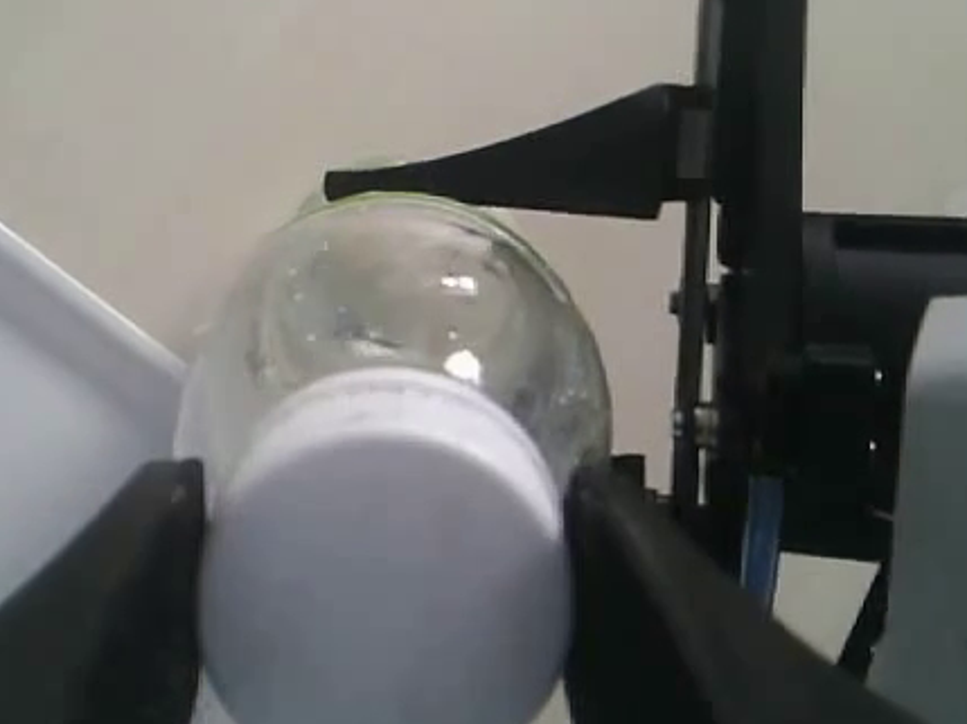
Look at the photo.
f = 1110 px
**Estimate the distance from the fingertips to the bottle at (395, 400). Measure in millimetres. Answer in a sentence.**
Measured from the fingertips, the bottle at (395, 400) is 24 millimetres away.

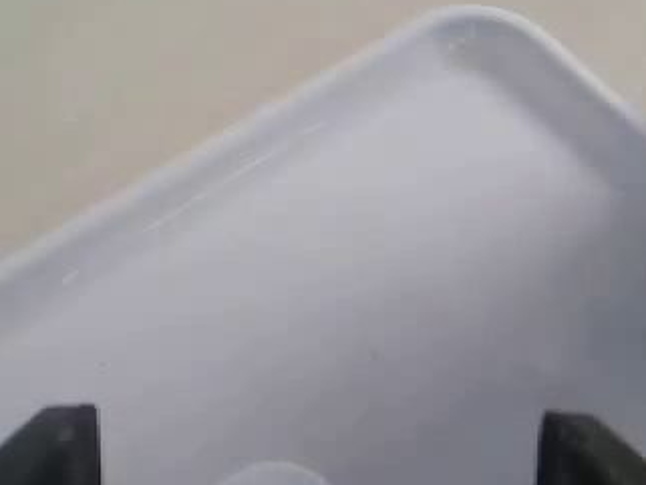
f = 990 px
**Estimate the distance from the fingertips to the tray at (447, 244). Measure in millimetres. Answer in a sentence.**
Measured from the fingertips, the tray at (447, 244) is 184 millimetres away.

